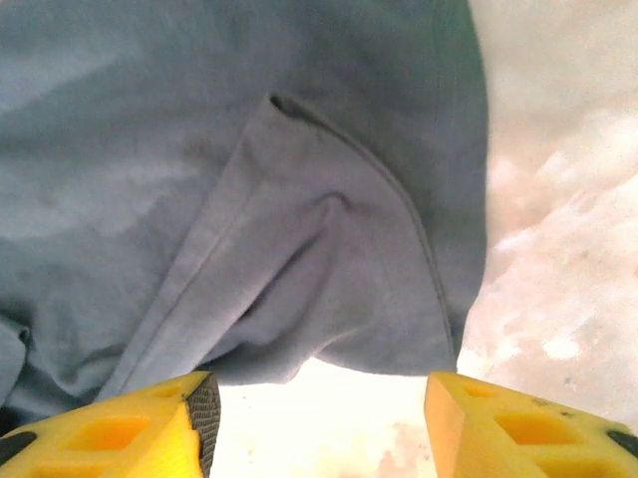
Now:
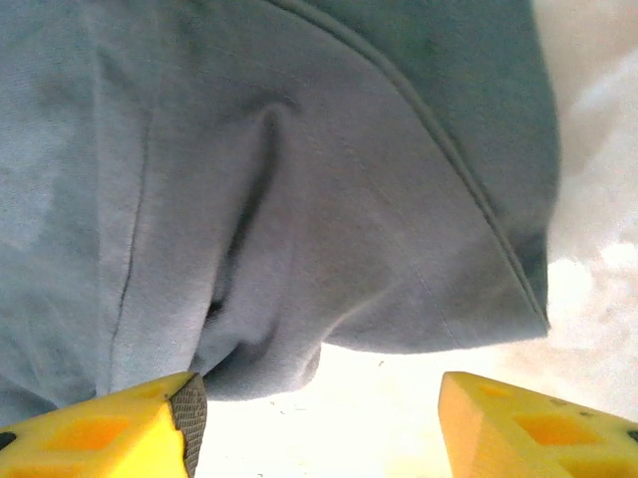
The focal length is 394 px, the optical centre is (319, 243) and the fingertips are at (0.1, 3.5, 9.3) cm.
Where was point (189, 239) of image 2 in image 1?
[250, 262]
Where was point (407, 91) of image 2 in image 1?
[415, 216]
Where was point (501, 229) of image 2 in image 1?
[444, 305]
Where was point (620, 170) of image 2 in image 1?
[511, 288]
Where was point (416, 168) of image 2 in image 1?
[408, 259]
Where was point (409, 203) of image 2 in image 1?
[398, 277]
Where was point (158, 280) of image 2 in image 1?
[218, 284]
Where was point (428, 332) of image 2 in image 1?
[384, 359]
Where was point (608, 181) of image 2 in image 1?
[504, 292]
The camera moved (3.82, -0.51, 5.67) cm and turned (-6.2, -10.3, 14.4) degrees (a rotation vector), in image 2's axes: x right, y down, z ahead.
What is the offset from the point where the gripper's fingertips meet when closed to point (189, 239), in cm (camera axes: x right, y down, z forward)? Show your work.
In image 1: (250, 262)
Lens distortion: small
With the camera's turn undone = (250, 262) rotated by (6.2, 10.3, -14.4) degrees = (322, 227)
Disparity in x = 322 − 189 = 133 px
Pixels from centre = 322 − 319 = 3 px
Depth = (focal length × move right − pixels from centre × move ahead) ÷ disparity = (394 × 3.82 − 3 × 5.67) ÷ 133 = (1505.08 − 17.01) ÷ 133 = 1488.07 ÷ 133 = 11.2 cm
Right of the camera = (x − centre x) × depth ÷ focal length = (189 − 319) × 11.2 ÷ 394 = -3.7 cm
Down from the camera = (y − centre y) × depth ÷ focal length = (239 − 243) × 11.2 ÷ 394 = -0.1 cm
From the fingertips = (right, down, depth) − fingertips = (-3.7, -0.1, 11.2) − (0.1, 3.5, 9.3) = (-3.8, -3.6, 1.9) cm
If I closed now, would that point be between the fingertips? no
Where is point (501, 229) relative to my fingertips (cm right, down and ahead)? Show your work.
In image 1: (444, 305)
Lens distortion: small
With the camera's turn undone = (444, 305) rotated by (6.2, 10.3, -14.4) degrees = (533, 221)
Disparity in x = 533 − 501 = 32 px
Pixels from centre = 533 − 319 = 214 px
Depth = (focal length × move right − pixels from centre × move ahead) ÷ disparity = (394 × 3.82 − 214 × 5.67) ÷ 32 = (1505.08 − 1213.38) ÷ 32 = 291.7 ÷ 32 = 9.1 cm
Right of the camera = (x − centre x) × depth ÷ focal length = (501 − 319) × 9.1 ÷ 394 = 4.2 cm
Down from the camera = (y − centre y) × depth ÷ focal length = (229 − 243) × 9.1 ÷ 394 = -0.3 cm
From the fingertips = (right, down, depth) − fingertips = (4.2, -0.3, 9.1) − (0.1, 3.5, 9.3) = (4.1, -3.8, -0.2) cm
If I closed now, would that point be between the fingertips? no
